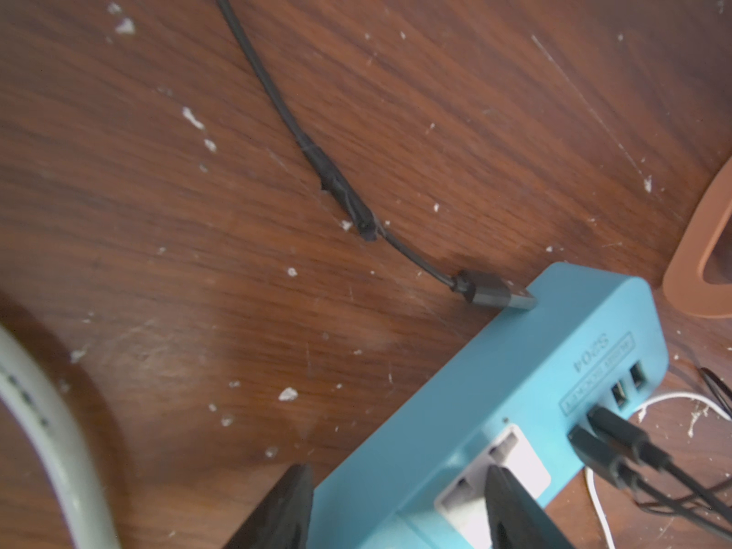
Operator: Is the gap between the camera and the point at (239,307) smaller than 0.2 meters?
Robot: yes
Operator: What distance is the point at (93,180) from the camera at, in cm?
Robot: 8.1
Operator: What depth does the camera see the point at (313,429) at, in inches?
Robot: 4.2
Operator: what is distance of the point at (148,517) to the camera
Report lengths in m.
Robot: 0.093
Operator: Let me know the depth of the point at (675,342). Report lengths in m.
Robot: 0.159
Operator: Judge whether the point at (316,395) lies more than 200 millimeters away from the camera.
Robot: no
